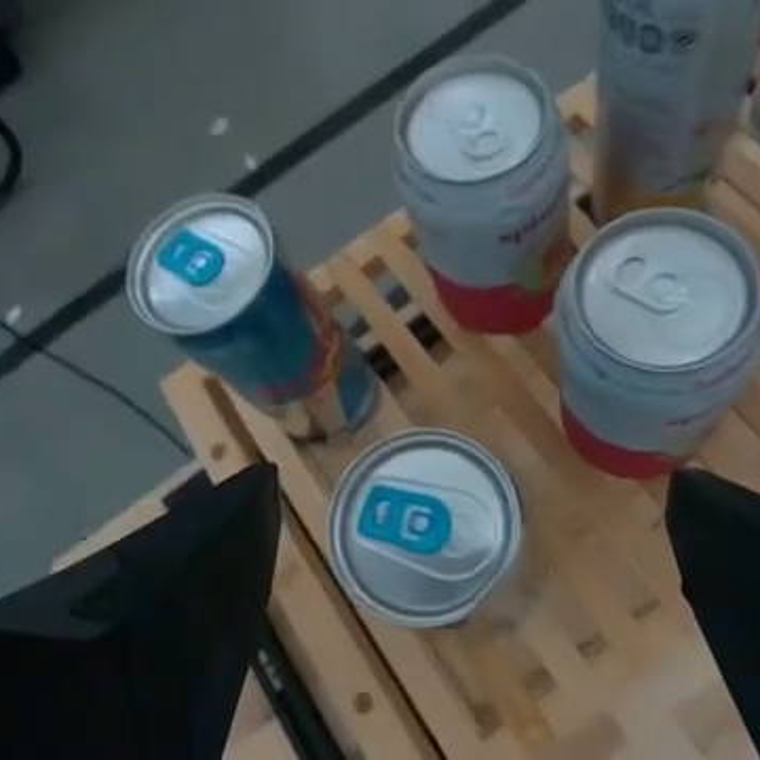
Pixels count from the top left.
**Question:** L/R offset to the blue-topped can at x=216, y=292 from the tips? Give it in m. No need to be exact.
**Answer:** Centering the tool tip on the blue-topped can at x=216, y=292 calls for a sideways translation of 0.08 m left.

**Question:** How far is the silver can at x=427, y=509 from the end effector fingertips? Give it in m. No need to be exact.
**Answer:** The silver can at x=427, y=509 is located 0.07 m from the end effector's fingertips.

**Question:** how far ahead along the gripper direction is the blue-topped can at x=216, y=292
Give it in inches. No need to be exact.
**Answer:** For the fingertips to be even with the blue-topped can at x=216, y=292, the arm must advance 5 in.

